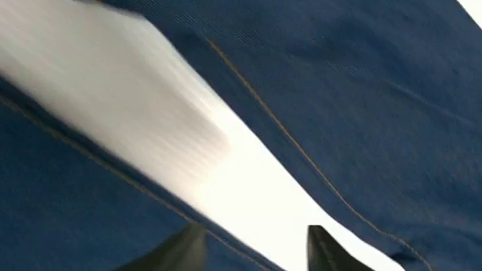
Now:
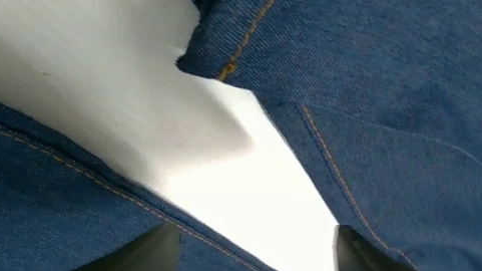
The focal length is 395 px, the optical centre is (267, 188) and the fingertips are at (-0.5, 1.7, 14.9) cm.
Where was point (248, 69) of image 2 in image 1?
out of view
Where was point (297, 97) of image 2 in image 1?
[193, 28]
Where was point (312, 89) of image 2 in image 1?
[203, 19]
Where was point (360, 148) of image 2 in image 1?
[300, 100]
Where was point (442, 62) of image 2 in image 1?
out of view
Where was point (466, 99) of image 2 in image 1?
[399, 36]
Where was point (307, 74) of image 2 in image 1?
[190, 1]
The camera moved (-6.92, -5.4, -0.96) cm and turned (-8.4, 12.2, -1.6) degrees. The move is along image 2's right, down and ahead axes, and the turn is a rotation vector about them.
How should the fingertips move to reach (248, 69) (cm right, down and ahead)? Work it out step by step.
In image 1: out of view, so can't triangulate
Depth by eye ≈ 12.9 cm
Right of the camera = (x - centre x) × depth / focal length = (248 - 267) × 12.9 / 395 = -0.6 cm
Down from the camera = (y - centre y) × depth / focal length = (69 - 188) × 12.9 / 395 = -3.9 cm
Offset = (right, down, depth) - fingertips = (-0.6, -3.9, 12.9) - (-0.5, 1.7, 14.9) = (-0.1, -5.6, -2.0) cm
Between the fingers? no
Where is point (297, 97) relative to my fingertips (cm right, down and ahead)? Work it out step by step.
In image 1: (193, 28)
Lens distortion: small
With the camera's turn undone = (193, 28) rotated by (8.4, -12.2, 1.6) degrees = (97, -62)
Parallax in x = 97 - 297 = -200 px
Pixels from centre = 97 - 267 = -170 px
Depth = (focal length × move right - pixels from centre × move ahead) / parallax = (395 × (-6.92) - (-170) × (-0.96)) / (-200) = (-2733.4 - 163.2) / (-200) = -2896.6 / (-200) = 14.5 cm
Right of the camera = (x - centre x) × depth / focal length = (297 - 267) × 14.5 / 395 = 1.1 cm
Down from the camera = (y - centre y) × depth / focal length = (97 - 188) × 14.5 / 395 = -3.3 cm
Offset = (right, down, depth) - fingertips = (1.1, -3.3, 14.5) - (-0.5, 1.7, 14.9) = (1.6, -5.0, -0.4) cm
Between the fingers? no
